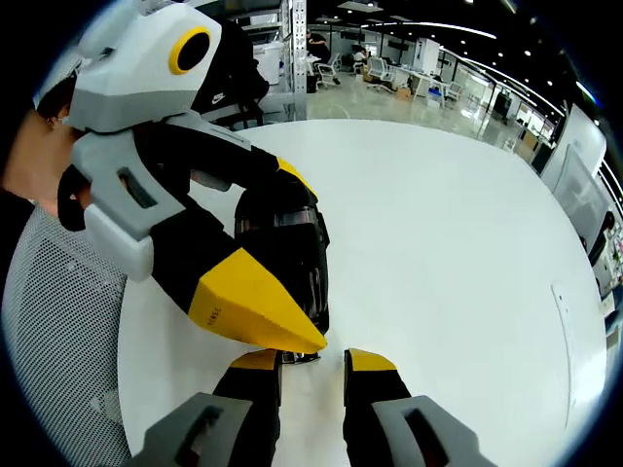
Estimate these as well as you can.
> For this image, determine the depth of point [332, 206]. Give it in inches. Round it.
8 in
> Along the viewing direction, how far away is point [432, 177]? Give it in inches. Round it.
10 in
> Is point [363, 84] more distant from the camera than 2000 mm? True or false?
true
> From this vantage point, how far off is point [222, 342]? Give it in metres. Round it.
0.14 m
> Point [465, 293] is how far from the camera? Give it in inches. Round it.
6 in
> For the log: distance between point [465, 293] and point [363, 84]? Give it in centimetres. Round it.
435 cm
